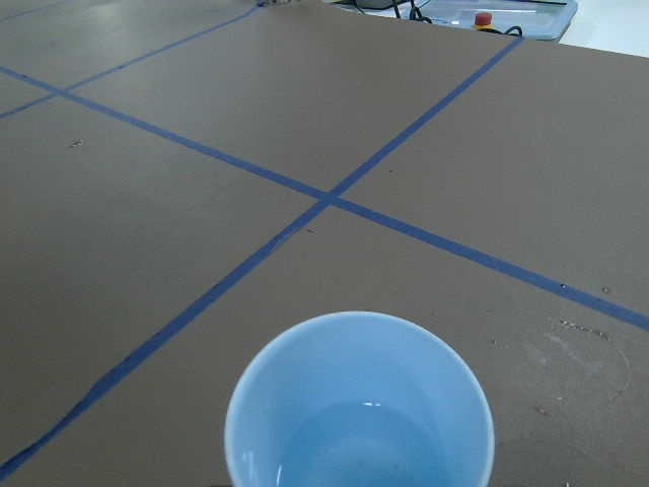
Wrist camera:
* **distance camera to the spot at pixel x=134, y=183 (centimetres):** 39.5
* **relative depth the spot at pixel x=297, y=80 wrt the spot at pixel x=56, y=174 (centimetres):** 11.5
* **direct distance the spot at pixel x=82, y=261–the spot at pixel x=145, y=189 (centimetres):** 8.7
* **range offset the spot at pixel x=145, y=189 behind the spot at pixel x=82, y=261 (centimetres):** 6.2
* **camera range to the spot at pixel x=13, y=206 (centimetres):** 38.1
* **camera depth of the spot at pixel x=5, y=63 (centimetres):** 64.1
